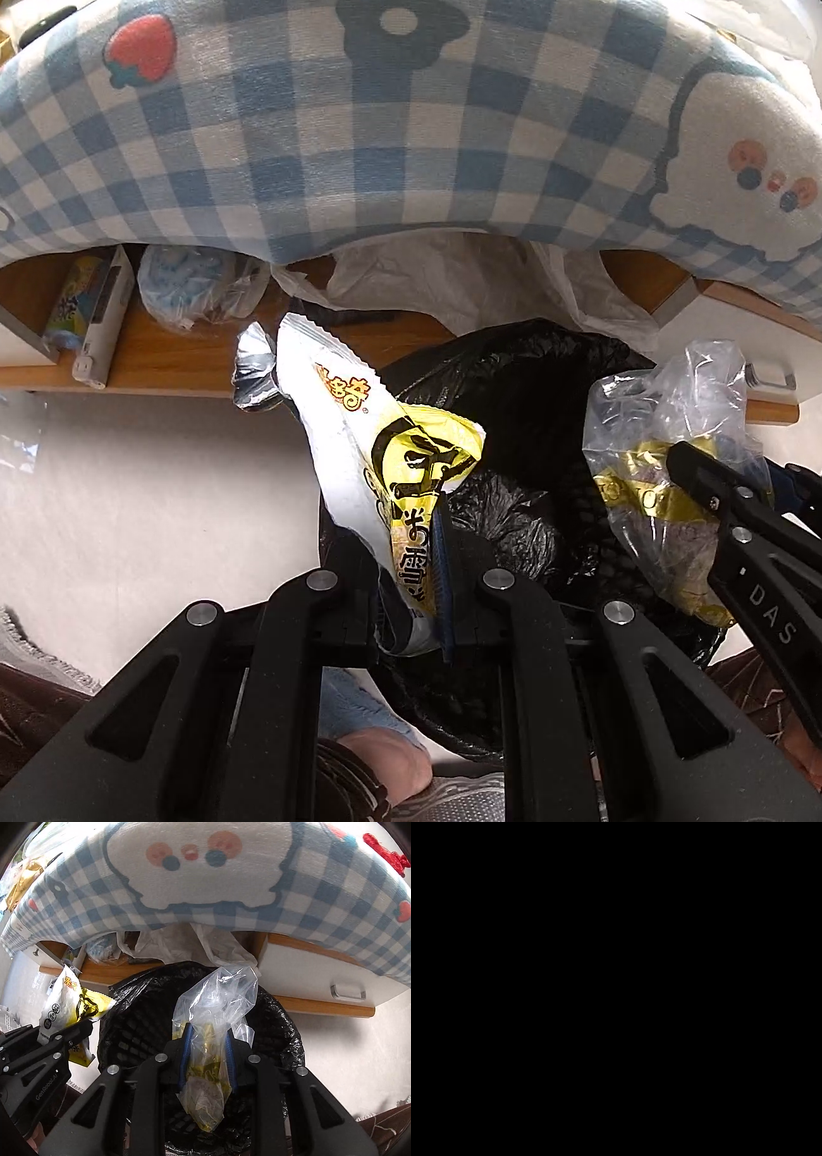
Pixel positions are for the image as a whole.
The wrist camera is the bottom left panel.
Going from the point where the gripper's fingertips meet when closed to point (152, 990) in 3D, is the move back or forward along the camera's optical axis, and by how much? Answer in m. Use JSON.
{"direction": "forward", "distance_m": 0.089}

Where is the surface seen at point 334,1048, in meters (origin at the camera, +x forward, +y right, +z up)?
(0.391, 0.428, -0.206)

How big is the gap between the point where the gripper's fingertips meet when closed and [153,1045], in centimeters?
21.9

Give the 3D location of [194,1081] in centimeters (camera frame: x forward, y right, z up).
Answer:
(10.3, -1.1, -6.8)

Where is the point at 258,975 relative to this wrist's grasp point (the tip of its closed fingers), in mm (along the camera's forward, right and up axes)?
(91, 68, 56)

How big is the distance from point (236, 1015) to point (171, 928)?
0.667ft

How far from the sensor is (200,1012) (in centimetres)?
12.1

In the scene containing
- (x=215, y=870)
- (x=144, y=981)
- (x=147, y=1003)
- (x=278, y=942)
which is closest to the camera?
(x=215, y=870)

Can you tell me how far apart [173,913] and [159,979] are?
5.00 inches

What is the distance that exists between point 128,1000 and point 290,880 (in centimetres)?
22.0

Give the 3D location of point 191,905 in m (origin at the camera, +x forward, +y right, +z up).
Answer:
(0.094, -0.012, 0.056)

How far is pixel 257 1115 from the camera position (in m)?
0.043

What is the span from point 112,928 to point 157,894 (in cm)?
7.2

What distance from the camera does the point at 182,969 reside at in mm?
218

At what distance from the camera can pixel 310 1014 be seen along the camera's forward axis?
43.8 cm

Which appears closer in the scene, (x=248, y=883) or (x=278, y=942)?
(x=248, y=883)

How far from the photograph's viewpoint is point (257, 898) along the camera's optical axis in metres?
0.080

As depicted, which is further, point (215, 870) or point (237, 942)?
point (237, 942)

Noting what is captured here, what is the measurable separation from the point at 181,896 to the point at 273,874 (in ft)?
0.187

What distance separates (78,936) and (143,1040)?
0.209 metres

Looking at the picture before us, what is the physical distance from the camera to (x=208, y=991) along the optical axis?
0.127 meters

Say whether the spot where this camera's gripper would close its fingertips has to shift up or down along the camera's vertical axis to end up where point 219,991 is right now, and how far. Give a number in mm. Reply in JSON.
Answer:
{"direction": "up", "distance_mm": 35}

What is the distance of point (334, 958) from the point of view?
0.518 ft

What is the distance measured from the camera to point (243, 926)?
0.108 m

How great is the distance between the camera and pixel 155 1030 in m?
0.294

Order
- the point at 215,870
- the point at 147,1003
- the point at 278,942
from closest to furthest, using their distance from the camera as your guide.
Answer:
1. the point at 215,870
2. the point at 278,942
3. the point at 147,1003

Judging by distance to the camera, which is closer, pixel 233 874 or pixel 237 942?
pixel 233 874
